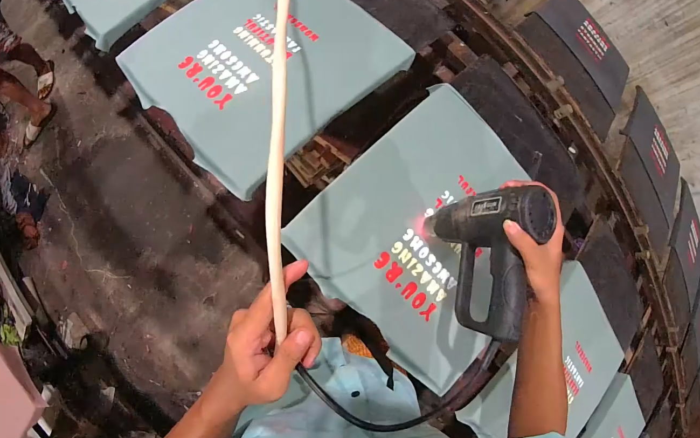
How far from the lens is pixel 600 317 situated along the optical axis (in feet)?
2.041

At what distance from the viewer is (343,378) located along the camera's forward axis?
0.371 m

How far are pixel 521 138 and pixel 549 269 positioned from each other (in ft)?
1.360

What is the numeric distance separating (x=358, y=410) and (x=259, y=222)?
115.2 centimetres

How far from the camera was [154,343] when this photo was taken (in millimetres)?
1205

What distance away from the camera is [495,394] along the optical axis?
1.752 feet

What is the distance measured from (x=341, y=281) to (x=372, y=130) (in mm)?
450

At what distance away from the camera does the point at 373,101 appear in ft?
2.689

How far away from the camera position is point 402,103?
843mm

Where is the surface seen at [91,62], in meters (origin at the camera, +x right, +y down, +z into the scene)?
(-1.451, -0.943, 1.313)

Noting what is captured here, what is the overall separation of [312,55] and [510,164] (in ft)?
1.431

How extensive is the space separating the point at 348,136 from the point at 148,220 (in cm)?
106.0

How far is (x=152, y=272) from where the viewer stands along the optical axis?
1.258 metres

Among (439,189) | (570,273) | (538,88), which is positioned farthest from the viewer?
(538,88)

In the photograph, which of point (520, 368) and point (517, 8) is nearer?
point (520, 368)

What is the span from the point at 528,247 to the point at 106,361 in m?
1.660

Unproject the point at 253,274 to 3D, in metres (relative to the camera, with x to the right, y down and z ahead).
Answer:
(-0.413, 0.235, 1.361)

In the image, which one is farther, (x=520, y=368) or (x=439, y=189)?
(x=439, y=189)

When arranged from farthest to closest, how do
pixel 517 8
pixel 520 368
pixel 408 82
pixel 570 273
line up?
pixel 517 8, pixel 408 82, pixel 570 273, pixel 520 368

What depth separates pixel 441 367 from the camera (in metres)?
0.521

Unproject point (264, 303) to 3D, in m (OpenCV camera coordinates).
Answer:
(-0.058, 0.056, 0.215)

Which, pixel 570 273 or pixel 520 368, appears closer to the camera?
pixel 520 368

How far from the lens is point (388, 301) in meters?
0.518
